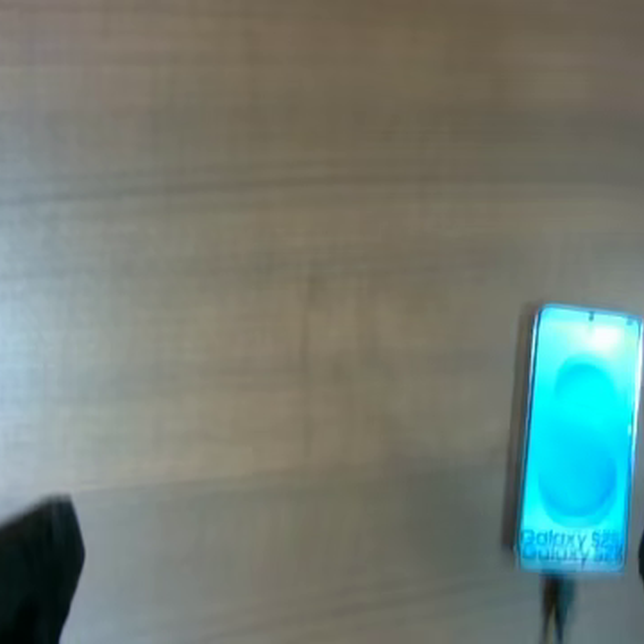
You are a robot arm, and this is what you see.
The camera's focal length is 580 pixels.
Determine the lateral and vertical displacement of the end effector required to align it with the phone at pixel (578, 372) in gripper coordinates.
right by 4.8 inches, down by 3.9 inches
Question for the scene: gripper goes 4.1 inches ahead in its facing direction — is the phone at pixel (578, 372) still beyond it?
yes
